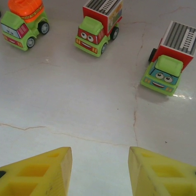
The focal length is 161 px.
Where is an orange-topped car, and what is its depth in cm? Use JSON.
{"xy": [23, 22], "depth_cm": 14.8}
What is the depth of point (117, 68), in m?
0.157
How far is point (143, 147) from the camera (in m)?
0.128
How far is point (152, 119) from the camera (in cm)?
13.6
